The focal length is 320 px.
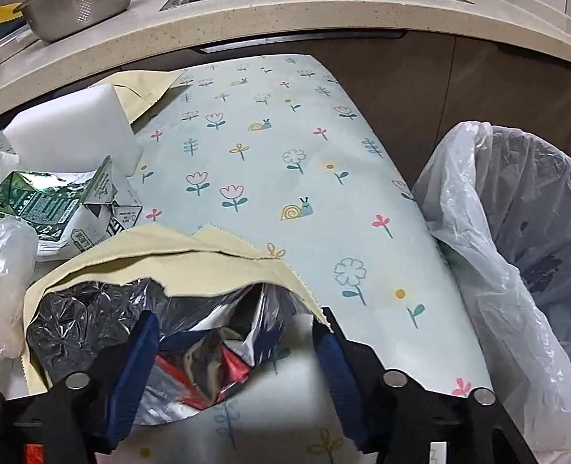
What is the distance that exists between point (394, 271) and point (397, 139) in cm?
45.1

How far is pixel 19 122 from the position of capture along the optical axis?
0.175 m

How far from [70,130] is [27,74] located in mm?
278

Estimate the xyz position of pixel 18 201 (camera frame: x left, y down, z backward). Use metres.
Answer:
(0.182, -0.022, -0.166)

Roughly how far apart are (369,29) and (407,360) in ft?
1.369

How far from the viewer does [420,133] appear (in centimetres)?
53.7

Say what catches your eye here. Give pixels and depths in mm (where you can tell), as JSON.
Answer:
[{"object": "floral table", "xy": [287, 178], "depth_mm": 205}, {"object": "torn foil pouch", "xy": [141, 304], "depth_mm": 105}, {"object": "lined bin", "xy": [548, 262]}]

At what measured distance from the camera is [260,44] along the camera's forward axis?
0.367 meters

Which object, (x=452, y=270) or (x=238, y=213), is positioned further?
(x=238, y=213)

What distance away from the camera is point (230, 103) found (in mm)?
280

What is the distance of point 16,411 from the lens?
2.04 inches

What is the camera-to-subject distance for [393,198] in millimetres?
188

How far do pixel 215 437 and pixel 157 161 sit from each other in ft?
0.642

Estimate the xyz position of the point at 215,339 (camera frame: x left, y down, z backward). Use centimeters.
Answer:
(2.4, 3.9, -11.0)

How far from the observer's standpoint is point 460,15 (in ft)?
1.157

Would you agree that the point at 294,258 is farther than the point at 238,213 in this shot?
No

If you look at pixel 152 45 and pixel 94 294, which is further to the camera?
pixel 152 45

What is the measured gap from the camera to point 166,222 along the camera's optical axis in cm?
18.9
